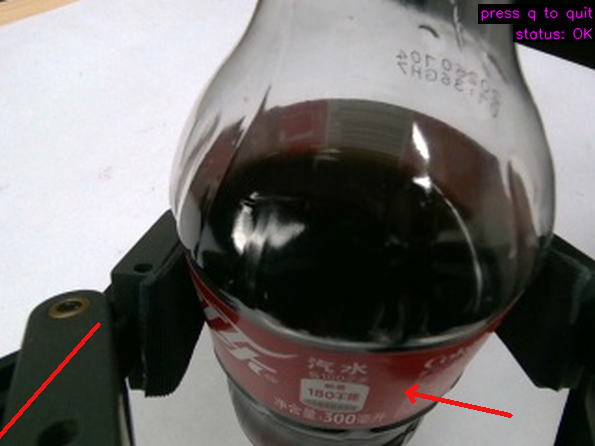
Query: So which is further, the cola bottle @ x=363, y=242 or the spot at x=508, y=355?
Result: The spot at x=508, y=355.
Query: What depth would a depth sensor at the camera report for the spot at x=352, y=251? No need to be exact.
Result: The camera is 63 millimetres from the spot at x=352, y=251.
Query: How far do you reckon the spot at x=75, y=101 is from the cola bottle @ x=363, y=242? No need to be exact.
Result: Approximately 314 millimetres.
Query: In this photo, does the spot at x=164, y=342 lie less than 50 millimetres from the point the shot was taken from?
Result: no
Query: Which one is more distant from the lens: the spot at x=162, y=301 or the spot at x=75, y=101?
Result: That's the spot at x=75, y=101.
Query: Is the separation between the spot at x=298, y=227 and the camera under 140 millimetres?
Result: yes
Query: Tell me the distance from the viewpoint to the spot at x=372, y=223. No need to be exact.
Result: Close to 63 millimetres.
